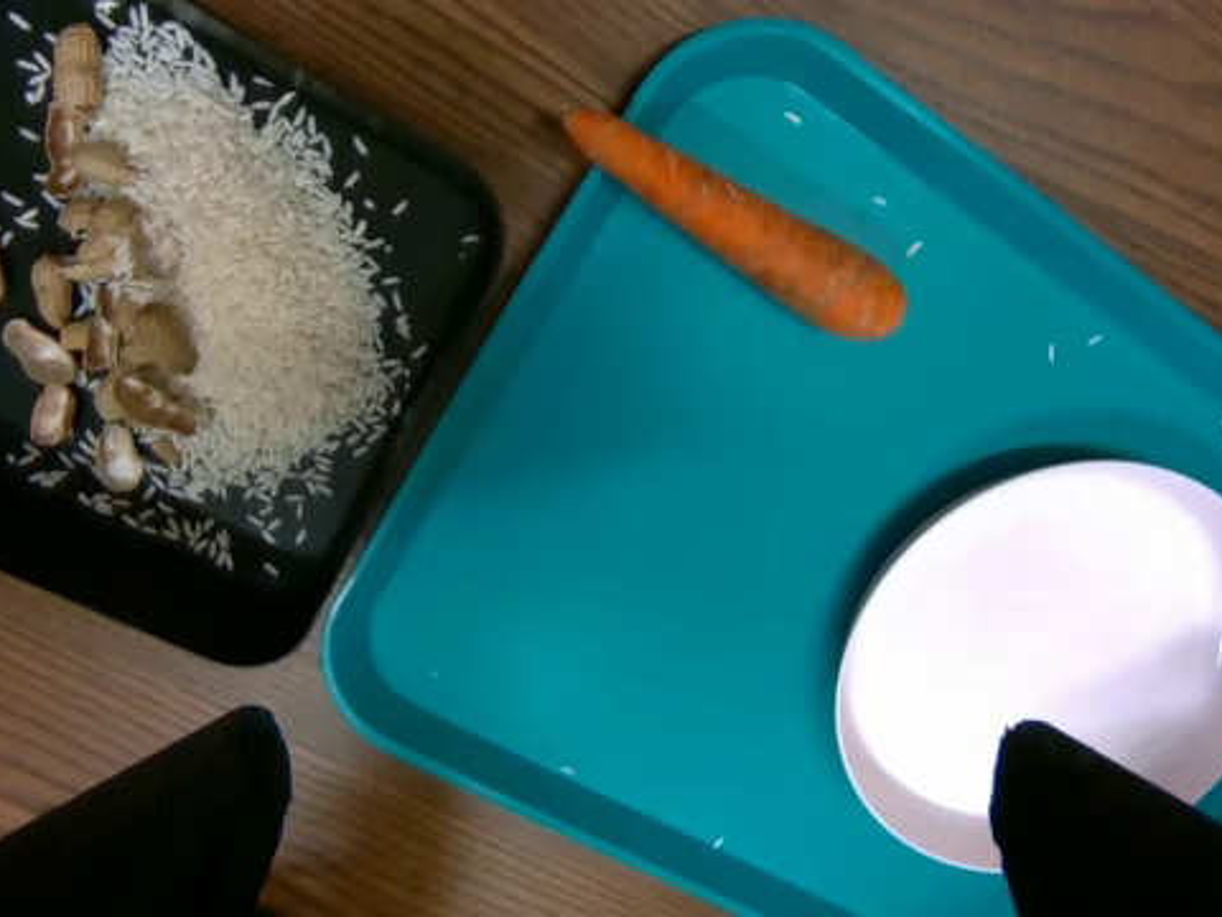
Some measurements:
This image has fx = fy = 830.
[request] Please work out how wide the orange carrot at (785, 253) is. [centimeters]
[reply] 2.1 cm wide.
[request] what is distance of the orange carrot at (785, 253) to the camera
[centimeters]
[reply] Approximately 26.6 cm.
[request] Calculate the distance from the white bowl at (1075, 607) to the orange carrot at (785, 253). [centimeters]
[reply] roughly 20.1 cm
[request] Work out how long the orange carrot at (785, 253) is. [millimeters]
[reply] It comes to about 127 mm.
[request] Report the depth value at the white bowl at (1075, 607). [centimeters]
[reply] Approximately 34.3 cm.
